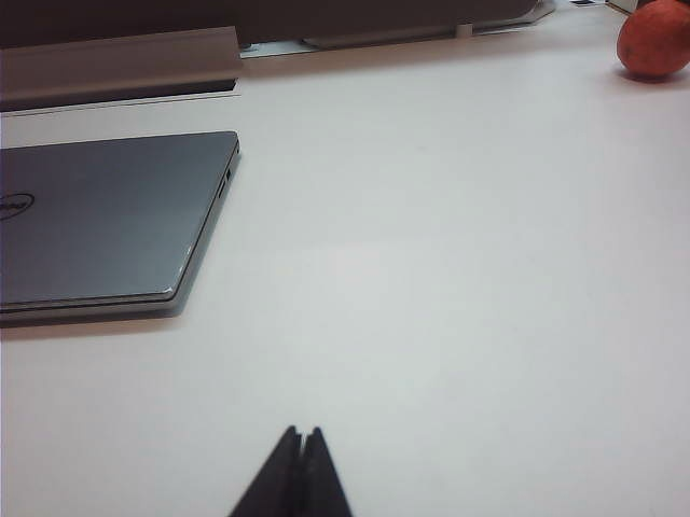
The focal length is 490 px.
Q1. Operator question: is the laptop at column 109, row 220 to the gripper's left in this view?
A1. Yes

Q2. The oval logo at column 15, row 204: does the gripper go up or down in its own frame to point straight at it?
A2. Down

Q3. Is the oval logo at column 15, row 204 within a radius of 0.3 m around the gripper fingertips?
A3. No

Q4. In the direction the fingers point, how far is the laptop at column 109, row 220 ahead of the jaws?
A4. ~24.8 cm

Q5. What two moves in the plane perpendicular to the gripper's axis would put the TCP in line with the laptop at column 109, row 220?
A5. 16.9 cm to the left and 8.0 cm down

